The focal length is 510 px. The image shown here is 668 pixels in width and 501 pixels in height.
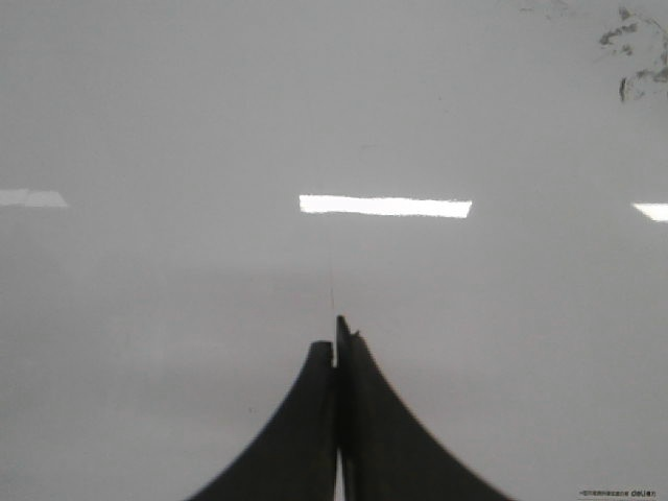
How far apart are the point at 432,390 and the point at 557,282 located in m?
0.099

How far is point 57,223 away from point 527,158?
29.3cm

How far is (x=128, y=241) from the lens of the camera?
0.321 metres

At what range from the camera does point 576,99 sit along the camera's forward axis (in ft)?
1.035

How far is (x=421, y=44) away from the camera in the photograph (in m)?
0.317

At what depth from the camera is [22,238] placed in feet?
1.068

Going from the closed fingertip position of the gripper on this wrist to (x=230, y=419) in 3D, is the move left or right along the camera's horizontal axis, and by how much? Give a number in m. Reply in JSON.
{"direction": "left", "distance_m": 0.065}

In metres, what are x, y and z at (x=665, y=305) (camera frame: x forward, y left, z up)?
(0.309, -0.200, -0.040)

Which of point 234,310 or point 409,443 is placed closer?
point 409,443

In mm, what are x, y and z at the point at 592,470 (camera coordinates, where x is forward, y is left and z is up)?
(307, -155, -137)

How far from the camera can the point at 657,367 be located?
0.308 meters

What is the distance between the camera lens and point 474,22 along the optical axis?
317 millimetres

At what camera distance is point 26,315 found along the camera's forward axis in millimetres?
326

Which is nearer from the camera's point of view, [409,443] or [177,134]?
[409,443]

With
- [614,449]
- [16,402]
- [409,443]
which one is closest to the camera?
[409,443]

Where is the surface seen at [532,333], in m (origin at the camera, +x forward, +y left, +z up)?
(0.310, -0.121, -0.057)

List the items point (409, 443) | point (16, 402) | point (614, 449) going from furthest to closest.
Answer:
point (16, 402) > point (614, 449) > point (409, 443)

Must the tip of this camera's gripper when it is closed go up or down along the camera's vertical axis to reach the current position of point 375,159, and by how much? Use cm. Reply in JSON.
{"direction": "up", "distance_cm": 8.0}

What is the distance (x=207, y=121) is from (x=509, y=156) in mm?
187

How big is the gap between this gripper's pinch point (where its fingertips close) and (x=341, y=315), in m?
0.197

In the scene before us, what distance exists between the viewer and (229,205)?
12.47 inches

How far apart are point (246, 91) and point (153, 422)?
0.698 ft

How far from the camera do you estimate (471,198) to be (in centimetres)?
31.3

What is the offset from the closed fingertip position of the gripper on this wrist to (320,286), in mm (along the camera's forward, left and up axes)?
(197, 9, 3)

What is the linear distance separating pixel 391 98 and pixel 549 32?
0.342ft

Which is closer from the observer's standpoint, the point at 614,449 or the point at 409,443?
the point at 409,443

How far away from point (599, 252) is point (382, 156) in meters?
0.142
